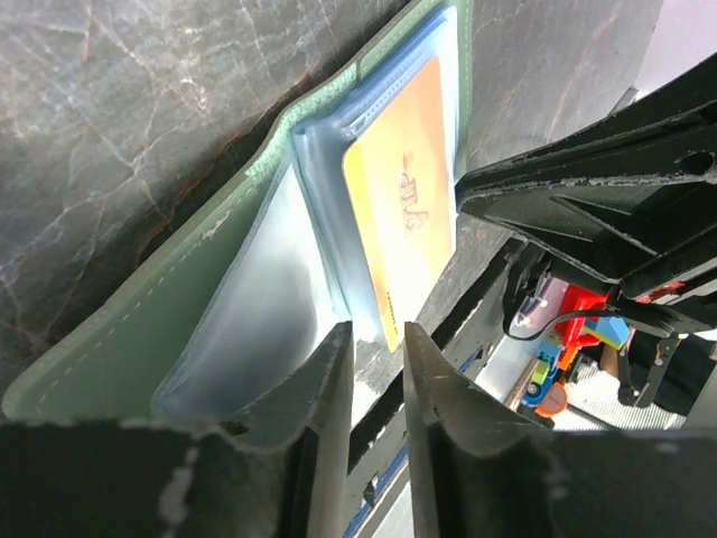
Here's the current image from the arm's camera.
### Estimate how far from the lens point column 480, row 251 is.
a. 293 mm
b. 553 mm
a

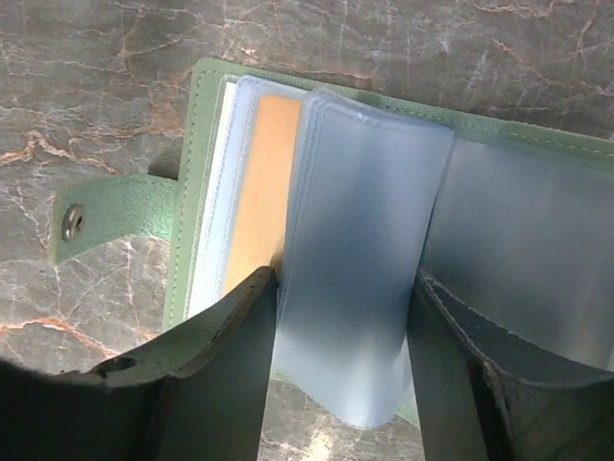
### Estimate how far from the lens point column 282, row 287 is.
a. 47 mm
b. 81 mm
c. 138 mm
c

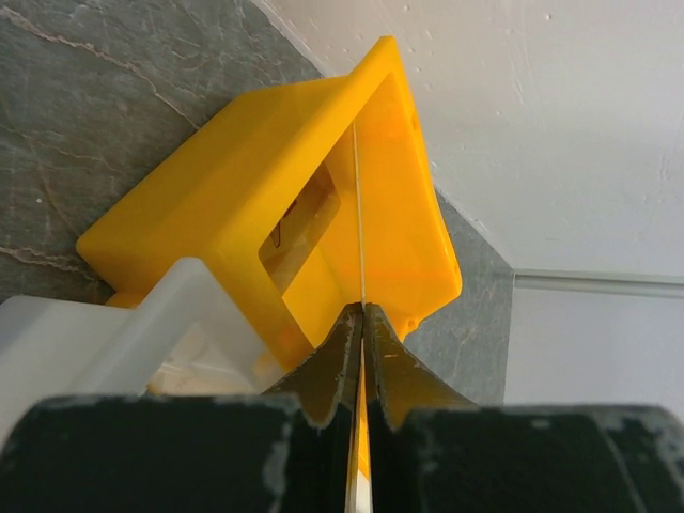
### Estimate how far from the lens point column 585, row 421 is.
32 mm

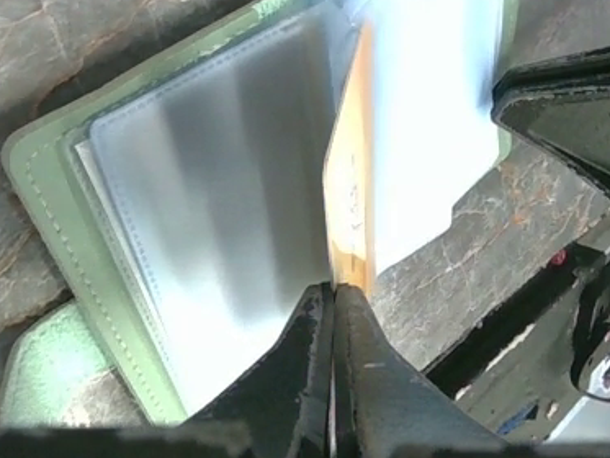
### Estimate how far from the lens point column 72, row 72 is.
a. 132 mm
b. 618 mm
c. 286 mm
a

